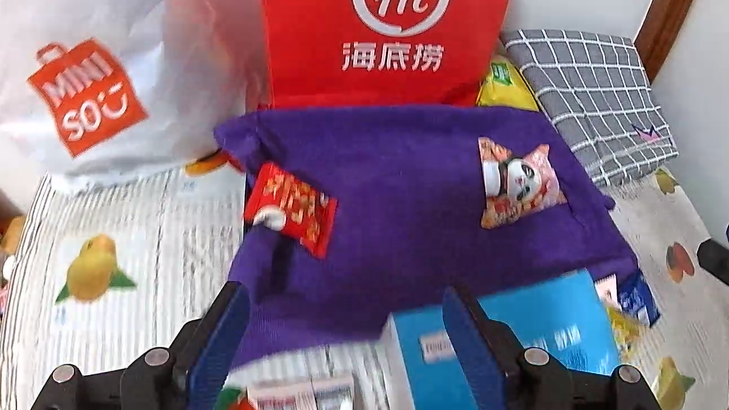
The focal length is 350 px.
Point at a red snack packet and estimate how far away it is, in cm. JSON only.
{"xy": [290, 207], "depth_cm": 24.8}
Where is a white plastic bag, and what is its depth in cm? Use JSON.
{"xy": [70, 32], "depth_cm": 16.1}
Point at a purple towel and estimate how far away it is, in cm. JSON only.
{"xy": [408, 157], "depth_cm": 33.6}
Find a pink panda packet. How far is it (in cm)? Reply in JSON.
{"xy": [518, 182], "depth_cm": 27.4}
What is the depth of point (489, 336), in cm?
8.1
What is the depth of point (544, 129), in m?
0.345
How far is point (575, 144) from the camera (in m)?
0.327
